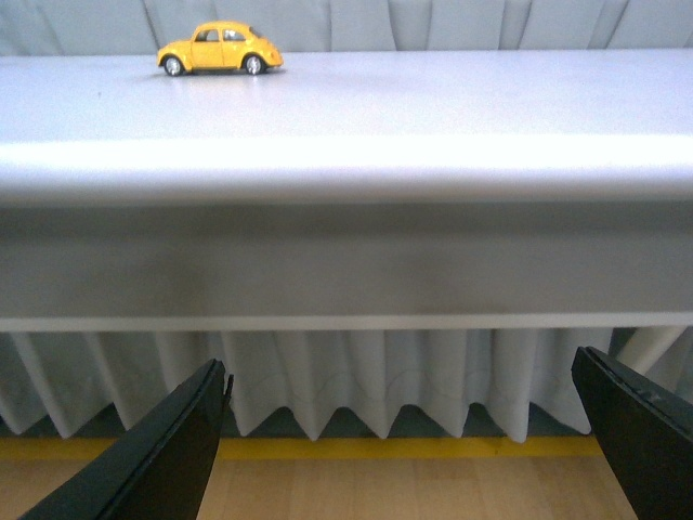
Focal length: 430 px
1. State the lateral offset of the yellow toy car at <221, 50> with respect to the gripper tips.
127 mm to the left
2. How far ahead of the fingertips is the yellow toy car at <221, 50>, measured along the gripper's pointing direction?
373 mm
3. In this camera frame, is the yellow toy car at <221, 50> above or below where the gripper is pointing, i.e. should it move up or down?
up
